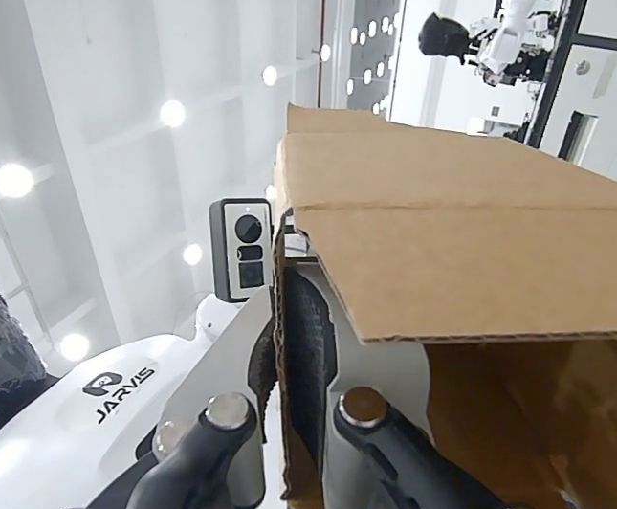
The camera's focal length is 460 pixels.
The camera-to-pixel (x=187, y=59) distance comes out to 4.8 m.
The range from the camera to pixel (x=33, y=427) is 0.4 m.
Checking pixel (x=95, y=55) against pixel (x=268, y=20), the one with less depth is pixel (x=95, y=55).
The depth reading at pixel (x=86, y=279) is 4.2 m.
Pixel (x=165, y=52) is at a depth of 4.6 m.
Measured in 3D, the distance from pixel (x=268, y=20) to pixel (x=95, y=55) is 2.6 m.
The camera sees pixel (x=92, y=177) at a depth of 3.9 m.
